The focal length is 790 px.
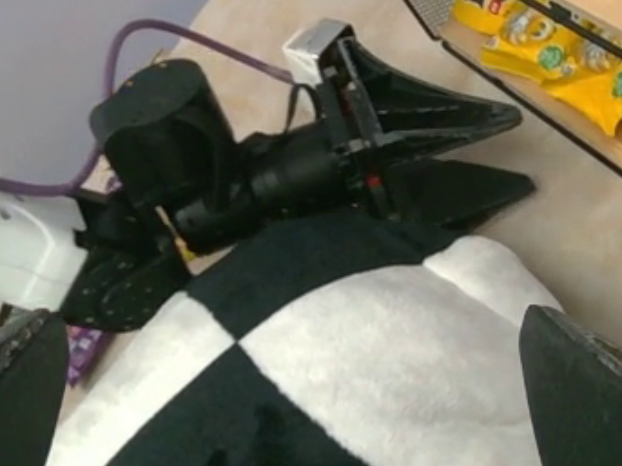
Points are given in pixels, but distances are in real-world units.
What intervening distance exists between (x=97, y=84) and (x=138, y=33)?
0.071 meters

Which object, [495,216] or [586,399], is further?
[495,216]

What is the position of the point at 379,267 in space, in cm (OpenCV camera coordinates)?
(3.3, 1.6, 37.6)

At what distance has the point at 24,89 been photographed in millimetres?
797

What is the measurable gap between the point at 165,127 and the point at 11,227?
100 millimetres

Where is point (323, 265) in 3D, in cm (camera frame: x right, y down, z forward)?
(0.6, 1.5, 37.5)

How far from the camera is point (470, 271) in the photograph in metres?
0.377

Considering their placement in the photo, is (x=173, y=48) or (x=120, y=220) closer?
(x=120, y=220)

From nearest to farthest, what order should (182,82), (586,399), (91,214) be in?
(586,399) < (182,82) < (91,214)

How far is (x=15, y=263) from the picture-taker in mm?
429

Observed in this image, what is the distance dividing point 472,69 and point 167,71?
229 mm

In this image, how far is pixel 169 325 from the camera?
38.9 centimetres

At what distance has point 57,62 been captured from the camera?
2.656 ft

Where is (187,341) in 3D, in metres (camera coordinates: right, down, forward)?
(-0.057, 0.050, 0.367)

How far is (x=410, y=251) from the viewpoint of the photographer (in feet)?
1.334

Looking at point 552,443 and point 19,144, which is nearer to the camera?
point 552,443

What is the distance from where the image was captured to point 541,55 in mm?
478

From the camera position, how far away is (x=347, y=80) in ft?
1.532

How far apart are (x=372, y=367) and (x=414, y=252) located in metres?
0.107

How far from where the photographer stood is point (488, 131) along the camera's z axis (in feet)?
1.400

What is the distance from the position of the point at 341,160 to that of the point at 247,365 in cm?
14.8

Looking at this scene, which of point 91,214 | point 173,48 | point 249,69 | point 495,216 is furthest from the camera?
point 173,48

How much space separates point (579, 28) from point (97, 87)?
2.081 ft
